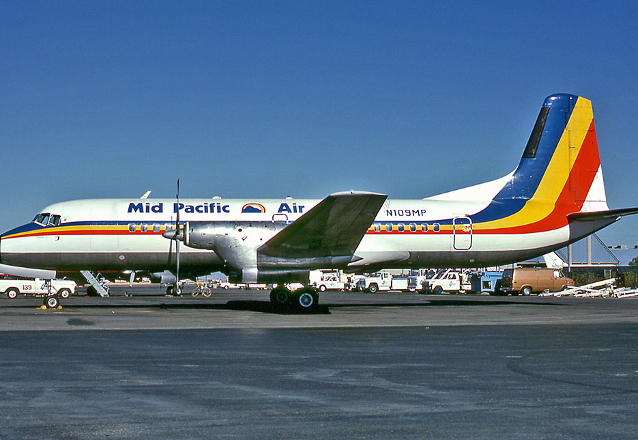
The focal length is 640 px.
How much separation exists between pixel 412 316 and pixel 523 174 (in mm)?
11029

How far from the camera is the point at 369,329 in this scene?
1615 cm

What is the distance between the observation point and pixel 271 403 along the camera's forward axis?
6736mm

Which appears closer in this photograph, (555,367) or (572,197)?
(555,367)

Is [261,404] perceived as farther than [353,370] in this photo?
No

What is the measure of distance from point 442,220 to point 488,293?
28.7 meters

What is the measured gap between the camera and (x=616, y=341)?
13.2 meters

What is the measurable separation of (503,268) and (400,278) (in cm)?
1865

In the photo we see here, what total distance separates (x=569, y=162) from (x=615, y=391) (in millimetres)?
23233

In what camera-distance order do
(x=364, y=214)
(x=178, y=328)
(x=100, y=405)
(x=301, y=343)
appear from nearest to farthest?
(x=100, y=405) → (x=301, y=343) → (x=178, y=328) → (x=364, y=214)

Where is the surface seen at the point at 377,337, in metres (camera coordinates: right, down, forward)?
(1.28, 2.58, 13.98)

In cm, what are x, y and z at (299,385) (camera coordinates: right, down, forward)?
(-24, 204, 787)

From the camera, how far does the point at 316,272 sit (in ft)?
195

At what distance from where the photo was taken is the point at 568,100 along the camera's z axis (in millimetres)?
29417

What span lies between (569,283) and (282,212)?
3191 cm

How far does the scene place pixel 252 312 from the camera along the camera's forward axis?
2312cm

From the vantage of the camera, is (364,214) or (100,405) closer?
(100,405)

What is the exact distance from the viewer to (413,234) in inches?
1027

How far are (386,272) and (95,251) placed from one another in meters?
49.5

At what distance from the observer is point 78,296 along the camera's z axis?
3907 centimetres

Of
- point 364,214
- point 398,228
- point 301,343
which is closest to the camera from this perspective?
point 301,343

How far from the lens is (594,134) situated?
97.0 feet

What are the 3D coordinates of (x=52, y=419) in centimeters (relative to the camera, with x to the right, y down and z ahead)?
(-245, 184, 587)
